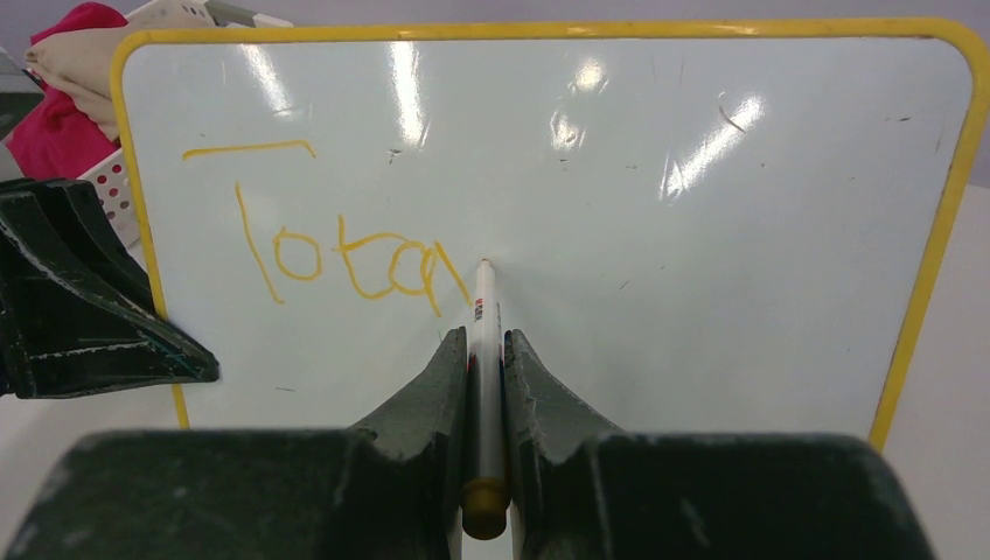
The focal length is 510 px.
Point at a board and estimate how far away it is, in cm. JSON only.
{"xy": [696, 177], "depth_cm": 19.5}
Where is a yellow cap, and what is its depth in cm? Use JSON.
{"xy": [482, 492], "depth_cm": 8.8}
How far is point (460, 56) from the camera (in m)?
0.197
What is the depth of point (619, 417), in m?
0.236
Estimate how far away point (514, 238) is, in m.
0.218
